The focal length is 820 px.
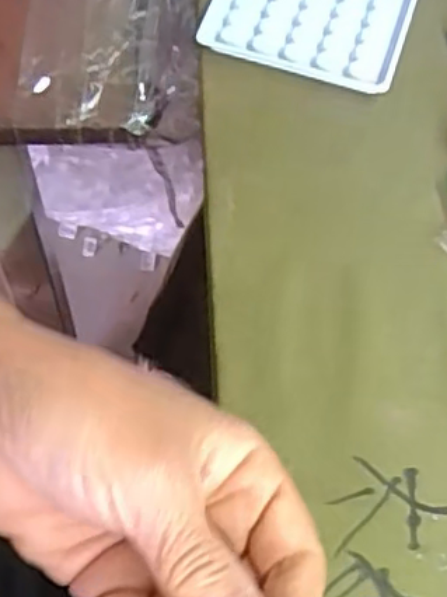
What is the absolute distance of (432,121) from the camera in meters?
0.382

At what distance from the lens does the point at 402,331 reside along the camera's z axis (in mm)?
337

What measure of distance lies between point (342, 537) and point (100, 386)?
123 millimetres

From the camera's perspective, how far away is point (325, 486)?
309 millimetres

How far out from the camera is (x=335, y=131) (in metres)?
0.388

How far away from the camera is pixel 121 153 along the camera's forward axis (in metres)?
1.073

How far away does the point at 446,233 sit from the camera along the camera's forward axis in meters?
0.363

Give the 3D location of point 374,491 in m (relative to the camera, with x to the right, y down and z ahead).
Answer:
(0.058, 0.074, 0.309)

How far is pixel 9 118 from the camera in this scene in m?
0.442

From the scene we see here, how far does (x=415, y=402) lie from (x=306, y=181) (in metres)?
0.113

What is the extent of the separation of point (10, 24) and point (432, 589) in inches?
14.37

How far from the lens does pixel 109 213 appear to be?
114.1cm

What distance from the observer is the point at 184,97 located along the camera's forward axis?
44.9 cm

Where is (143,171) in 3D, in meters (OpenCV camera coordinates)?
(-0.104, -0.162, 1.093)

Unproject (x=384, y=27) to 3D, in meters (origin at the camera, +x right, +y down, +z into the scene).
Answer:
(0.077, -0.129, 0.412)
